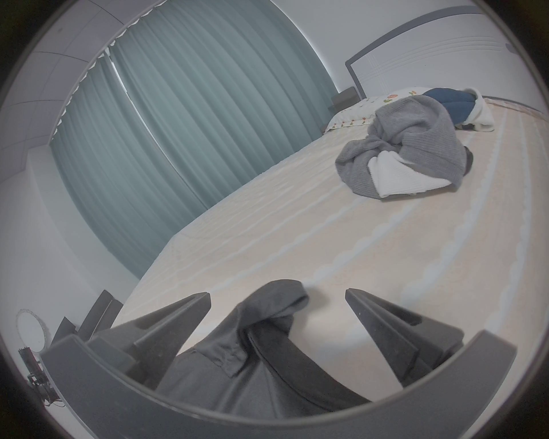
How far from the point at 178,222 is the point at 365,261 in mm? Digits only.
=> 1657
How far from the point at 154,143 is the point at 349,171 in mm? Digits only.
=> 1578
How far from the point at 182,117 is the point at 190,183 in mm? Digits only.
=> 597
So how far away from us is the point at 178,222 in this picture in mm? Digits only.
=> 1382
